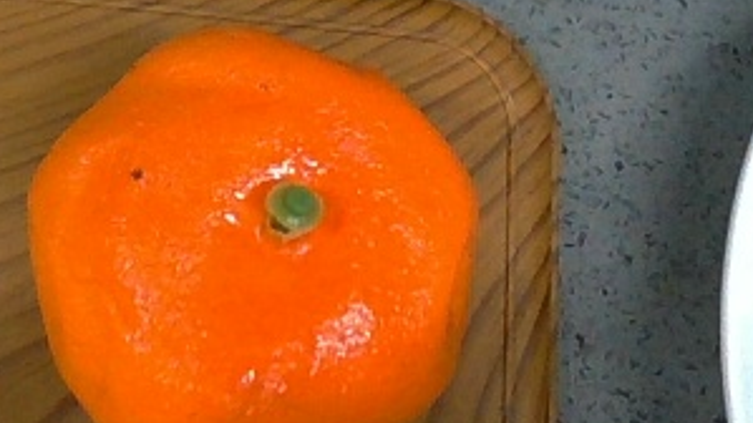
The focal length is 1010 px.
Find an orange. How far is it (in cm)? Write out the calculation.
Pixel: (253, 253)
Edges: (30, 230), (472, 271)
Span in the image = √((472 - 30)² + (271 - 230)²) = 444 px
Real span ≈ 6.6 cm
Distance from the camera = focal length · real span / span in the image = 1010 · 6.6 / 444 = 15.0 cm
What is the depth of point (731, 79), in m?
0.234
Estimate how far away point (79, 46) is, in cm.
20.0
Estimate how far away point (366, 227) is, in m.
0.145
